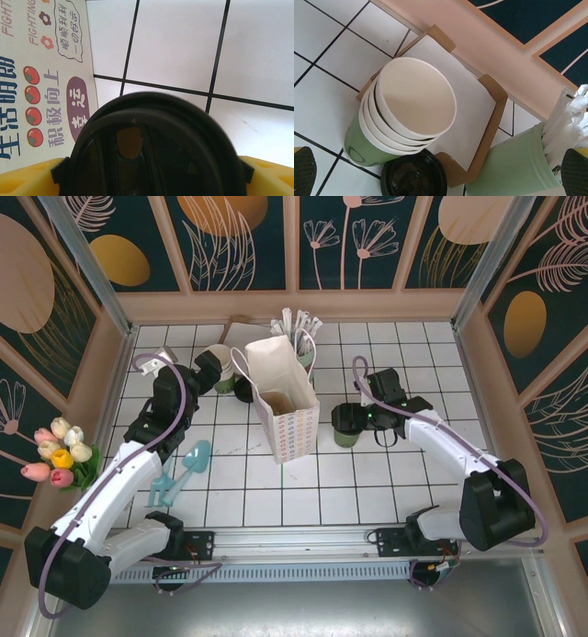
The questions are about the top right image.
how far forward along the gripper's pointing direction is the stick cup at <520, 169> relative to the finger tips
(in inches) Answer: 6.7 inches
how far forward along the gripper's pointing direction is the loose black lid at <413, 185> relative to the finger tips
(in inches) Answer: 6.5 inches
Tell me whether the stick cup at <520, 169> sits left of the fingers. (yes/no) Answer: no
